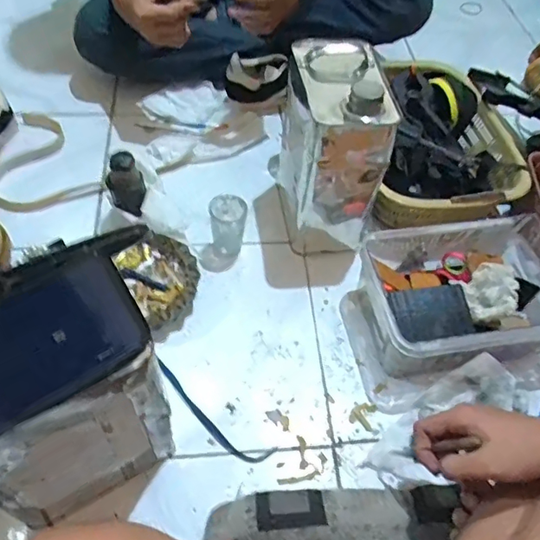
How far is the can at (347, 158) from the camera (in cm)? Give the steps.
Endpoints: (363, 42), (336, 240)
True span ≈ 27.2 cm
Span in pixels = √((363 − 336)² + (240 − 42)²) = 200 px
Focal length ≈ 520 px
Distance = focal length × true span / span in pixels = 520 × 27.2 / 200 = 70.7 cm
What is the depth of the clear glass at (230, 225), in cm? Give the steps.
Endpoints: (232, 194), (222, 255)
True span ≈ 8.5 cm
Span in pixels = √((232 − 222)² + (255 − 194)²) = 62 px
Distance = focal length × true span / span in pixels = 520 × 8.5 / 62 = 71.3 cm
